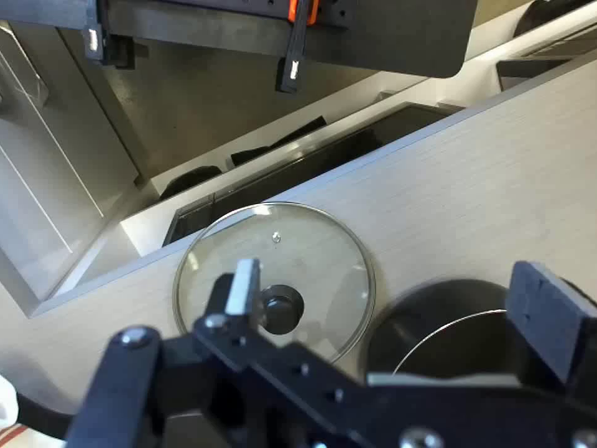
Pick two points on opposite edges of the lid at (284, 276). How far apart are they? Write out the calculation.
Actual size ≈ 23.8 cm
Opposite edges: (184, 256), (373, 294)
Apparent size = √((373 − 184)² + (294 − 256)²) = 193 px
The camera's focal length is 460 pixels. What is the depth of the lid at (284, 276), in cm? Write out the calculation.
Distance = focal length × actual size ÷ apparent size = 460 × 23.8 ÷ 193 = 56.7 cm
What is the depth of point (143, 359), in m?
0.099
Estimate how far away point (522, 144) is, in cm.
54.6
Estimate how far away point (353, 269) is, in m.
0.564
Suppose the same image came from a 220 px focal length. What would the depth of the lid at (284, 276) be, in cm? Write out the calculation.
Distance = focal length × actual size ÷ apparent size = 220 × 23.8 ÷ 193 = 27.1 cm
